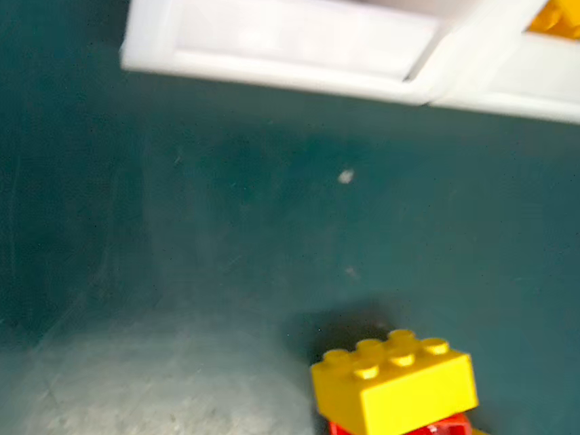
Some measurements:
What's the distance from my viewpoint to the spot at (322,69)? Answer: 16.8 cm.
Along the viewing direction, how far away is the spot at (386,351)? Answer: 20.2 cm.
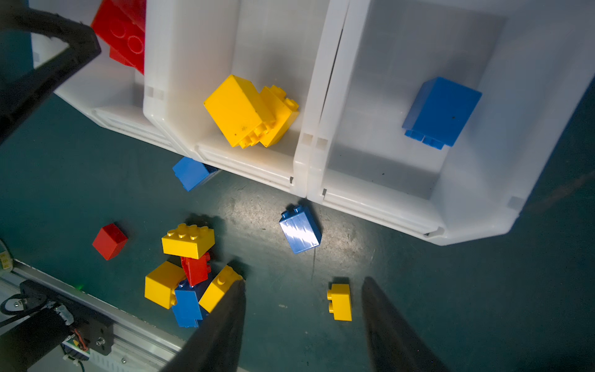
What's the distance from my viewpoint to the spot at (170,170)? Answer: 26.0 cm.
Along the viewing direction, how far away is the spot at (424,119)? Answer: 15.6 cm.
